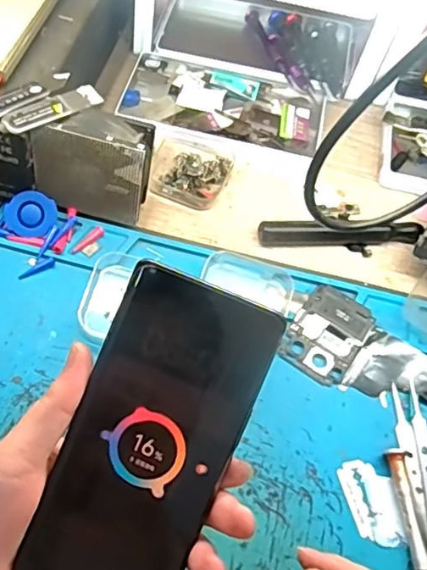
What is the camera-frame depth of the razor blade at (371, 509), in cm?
32.9
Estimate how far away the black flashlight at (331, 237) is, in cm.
42.9
